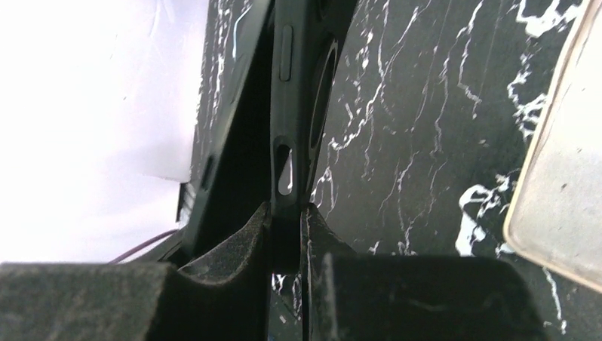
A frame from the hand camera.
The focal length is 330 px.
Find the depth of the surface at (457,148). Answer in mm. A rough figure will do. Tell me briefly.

The depth of the surface at (457,148) is 220 millimeters.

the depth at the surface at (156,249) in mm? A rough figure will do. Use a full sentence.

The camera is separated from the surface at (156,249) by 160 millimeters.

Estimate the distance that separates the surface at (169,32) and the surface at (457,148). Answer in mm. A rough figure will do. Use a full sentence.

In the real scene, the surface at (169,32) and the surface at (457,148) are separated by 583 millimeters, point to point.

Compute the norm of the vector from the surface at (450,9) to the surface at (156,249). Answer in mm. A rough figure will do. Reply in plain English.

Straight-line distance, the surface at (450,9) to the surface at (156,249): 240 millimeters.

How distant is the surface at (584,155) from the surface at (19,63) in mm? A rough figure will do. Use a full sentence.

A straight line from the surface at (19,63) to the surface at (584,155) would be 701 millimeters long.

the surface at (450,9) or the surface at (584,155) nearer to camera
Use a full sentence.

Of the surface at (450,9) and the surface at (584,155), nearest the camera position is the surface at (584,155).

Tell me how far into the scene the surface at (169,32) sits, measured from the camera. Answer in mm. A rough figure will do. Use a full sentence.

Seen from the camera, the surface at (169,32) lies at a depth of 614 millimeters.

